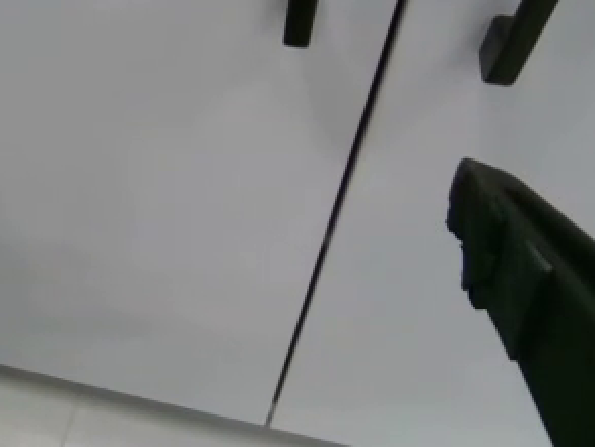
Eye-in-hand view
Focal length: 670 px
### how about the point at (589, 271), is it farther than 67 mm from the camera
yes

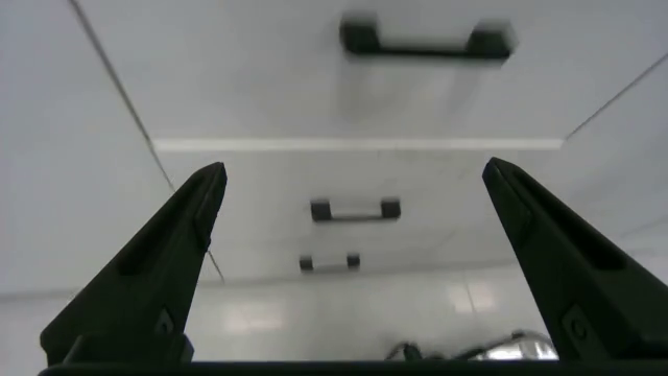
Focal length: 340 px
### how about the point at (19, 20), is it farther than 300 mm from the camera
no

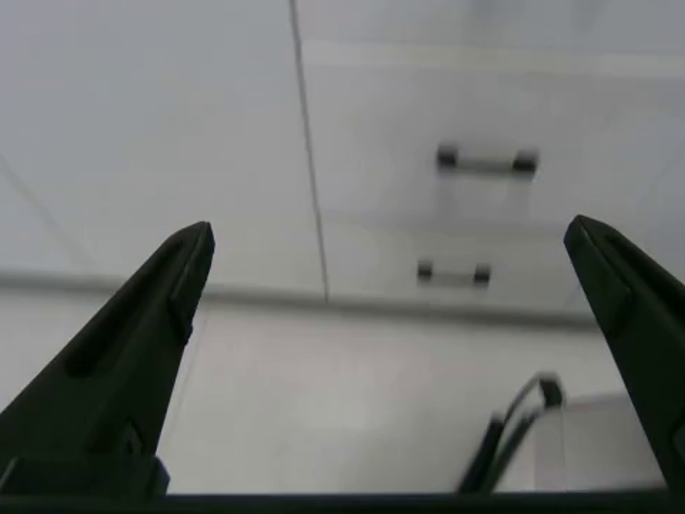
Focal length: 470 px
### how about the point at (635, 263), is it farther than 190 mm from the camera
no

